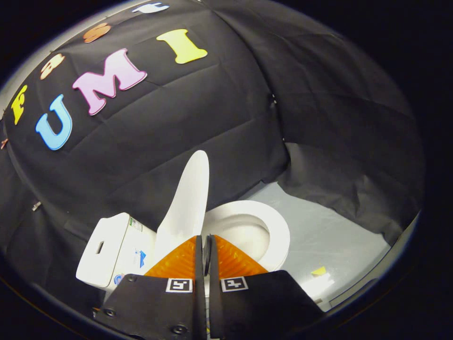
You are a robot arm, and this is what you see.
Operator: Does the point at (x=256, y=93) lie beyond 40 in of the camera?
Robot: No
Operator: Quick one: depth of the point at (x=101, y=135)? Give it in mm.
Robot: Approximately 555 mm.
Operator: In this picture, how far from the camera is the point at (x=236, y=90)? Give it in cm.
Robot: I'd estimate 66.1 cm.
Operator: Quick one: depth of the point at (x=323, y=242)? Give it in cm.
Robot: Its depth is about 57.2 cm.
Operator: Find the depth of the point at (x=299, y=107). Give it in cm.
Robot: Around 67.6 cm.
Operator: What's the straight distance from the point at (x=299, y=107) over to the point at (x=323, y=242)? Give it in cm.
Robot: Approximately 78.0 cm.
